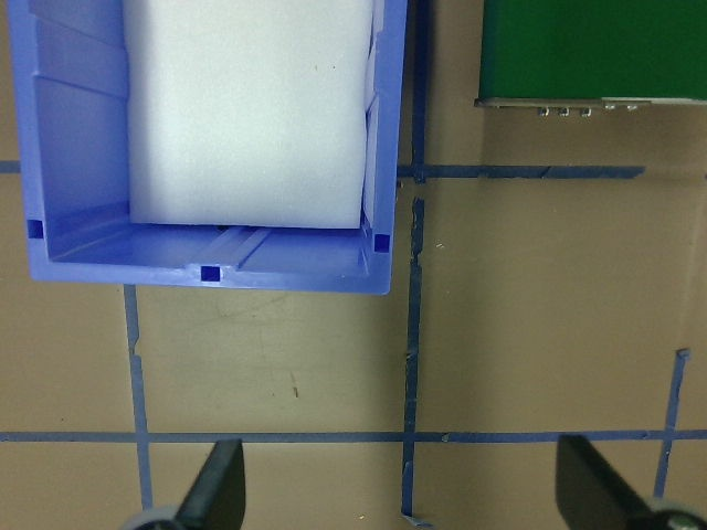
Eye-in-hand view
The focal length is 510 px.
Question: Estimate the extra distance from the camera to point x=577, y=263 compared with point x=240, y=39.
A: 70 mm B: 134 mm
Answer: A

Question: Could you estimate how far point x=124, y=253 is from the camera?
A: 207 mm B: 137 mm C: 315 mm D: 90 mm
Answer: C

Question: the depth at point x=130, y=392?
A: 229 mm B: 454 mm C: 899 mm D: 1781 mm
Answer: B

Question: is point x=584, y=180 further away than 200 mm from cam
A: Yes B: No
Answer: A

Question: What distance is point x=180, y=27 from the camera at?
A: 356 mm B: 163 mm C: 74 mm
Answer: A

Question: Depth estimate for point x=514, y=36, please.
A: 203 mm B: 327 mm
Answer: B

